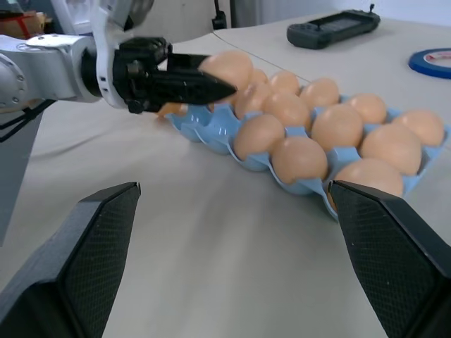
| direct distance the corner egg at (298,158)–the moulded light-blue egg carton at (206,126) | 13 centimetres |
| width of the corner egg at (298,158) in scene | 4 centimetres |
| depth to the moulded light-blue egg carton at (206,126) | 30 centimetres |
